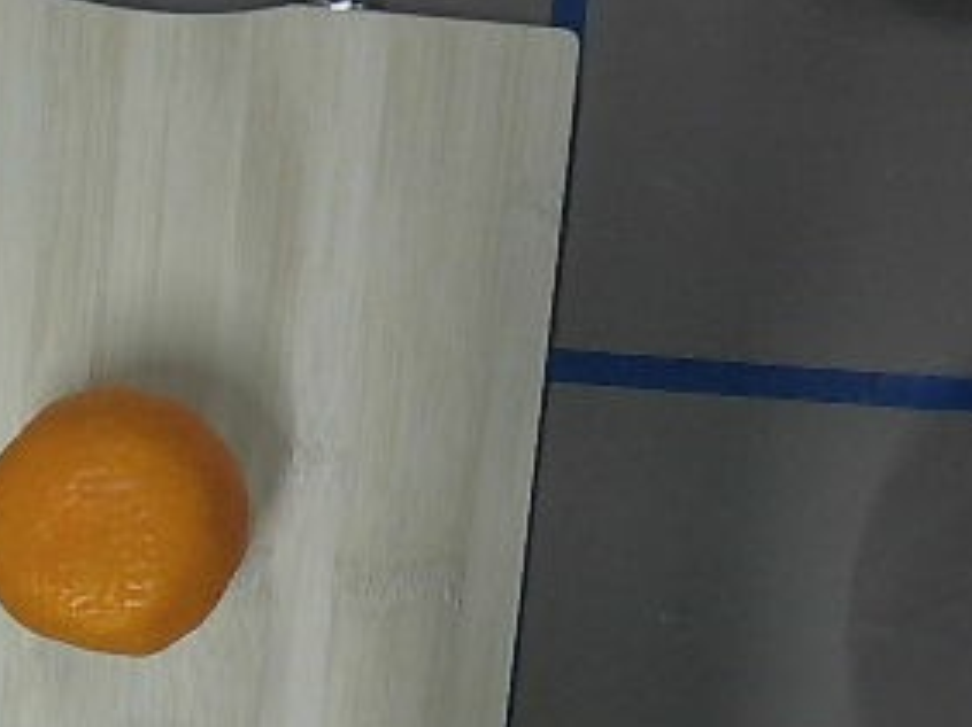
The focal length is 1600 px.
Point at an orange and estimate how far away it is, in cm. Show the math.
Position in the image: (115, 504)
Edges: (52, 640), (172, 400)
Size in the image = sqrt((172 - 52)^2 + (640 - 400)^2) = 268 px
Actual size: about 7.0 cm
Distance from the camera = focal length * actual size / size in the image = 1600 * 7.0 / 268 = 41.8 cm
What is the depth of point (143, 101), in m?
0.451
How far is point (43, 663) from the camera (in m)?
0.476
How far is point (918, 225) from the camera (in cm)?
46.5
